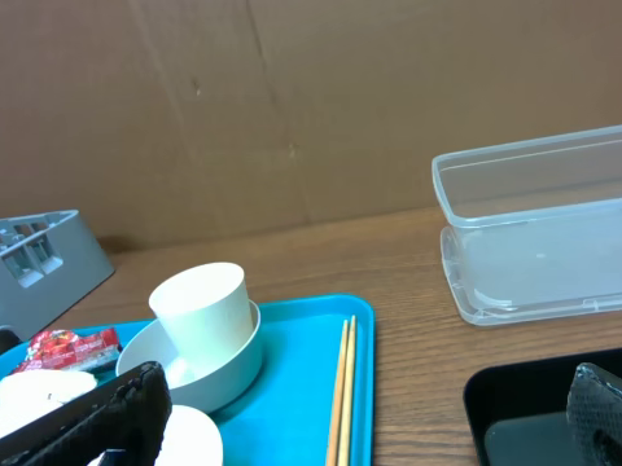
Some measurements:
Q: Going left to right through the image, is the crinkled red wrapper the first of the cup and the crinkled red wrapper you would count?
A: yes
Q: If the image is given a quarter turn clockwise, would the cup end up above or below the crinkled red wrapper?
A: below
